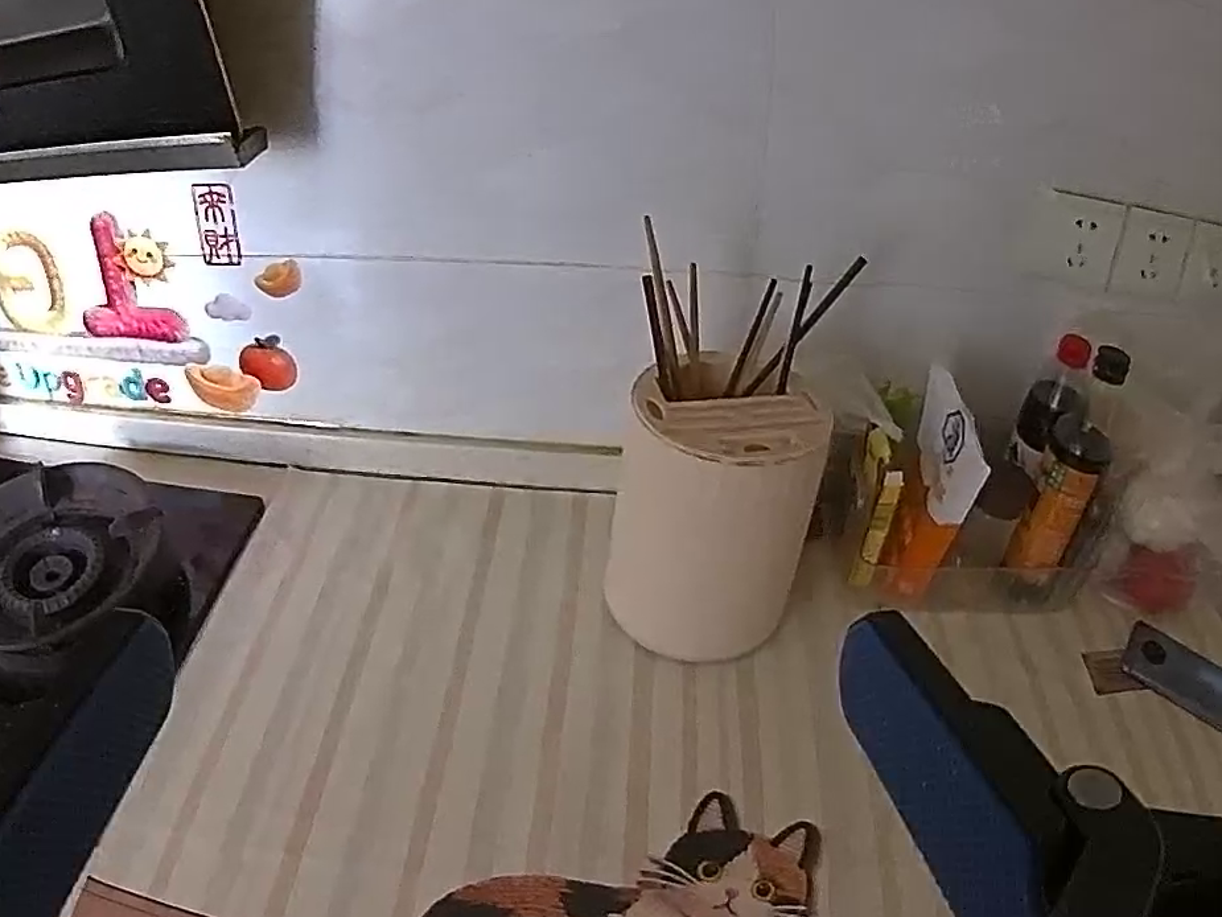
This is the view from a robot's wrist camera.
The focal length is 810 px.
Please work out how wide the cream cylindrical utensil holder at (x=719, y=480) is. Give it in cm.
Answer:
13.1 centimeters wide.
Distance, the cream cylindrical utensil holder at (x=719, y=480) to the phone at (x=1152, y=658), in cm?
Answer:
Around 45.6 centimeters.
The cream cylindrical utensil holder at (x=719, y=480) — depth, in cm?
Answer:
47.1 centimeters, roughly.
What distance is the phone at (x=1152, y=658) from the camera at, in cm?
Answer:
I'd say 48.9 centimeters.
